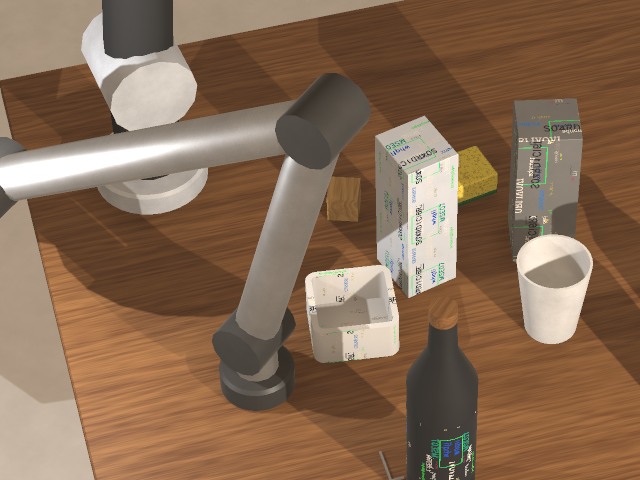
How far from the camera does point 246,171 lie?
276.7 cm

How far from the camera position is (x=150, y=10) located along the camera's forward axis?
2.520 meters

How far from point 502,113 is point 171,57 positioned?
489 mm

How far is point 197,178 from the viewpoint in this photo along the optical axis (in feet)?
8.915

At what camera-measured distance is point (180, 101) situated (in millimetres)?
2612

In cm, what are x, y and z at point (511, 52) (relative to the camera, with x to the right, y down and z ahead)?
(25.8, -25.2, 290.7)

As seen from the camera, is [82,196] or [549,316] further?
[82,196]

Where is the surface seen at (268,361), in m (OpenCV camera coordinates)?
(-0.059, 0.139, 2.464)

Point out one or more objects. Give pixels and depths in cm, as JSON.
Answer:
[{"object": "box", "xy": [544, 170], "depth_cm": 253.1}, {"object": "bin", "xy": [352, 314], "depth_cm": 259.0}]

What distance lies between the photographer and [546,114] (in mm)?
2525

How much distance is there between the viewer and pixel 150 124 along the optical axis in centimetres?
261.9

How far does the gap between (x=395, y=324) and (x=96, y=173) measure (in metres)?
0.442

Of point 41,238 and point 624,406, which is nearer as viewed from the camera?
point 624,406

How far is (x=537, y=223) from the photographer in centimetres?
259.6

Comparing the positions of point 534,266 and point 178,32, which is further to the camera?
point 178,32

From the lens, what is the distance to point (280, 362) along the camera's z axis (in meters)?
2.500

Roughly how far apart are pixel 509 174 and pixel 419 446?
546 millimetres

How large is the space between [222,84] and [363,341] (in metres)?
0.517
